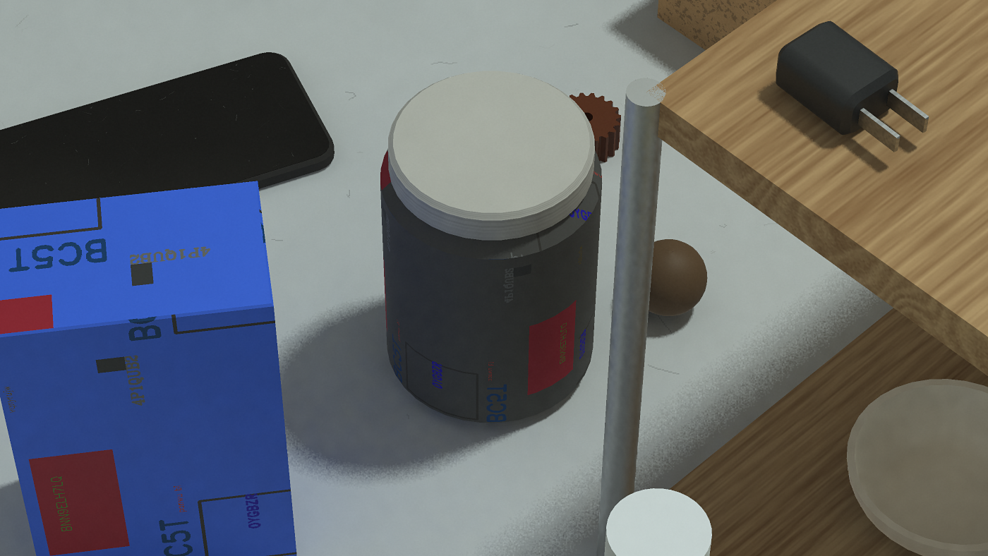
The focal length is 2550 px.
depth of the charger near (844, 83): 30.7 in
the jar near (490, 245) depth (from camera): 37.6 in
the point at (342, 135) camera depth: 45.1 in
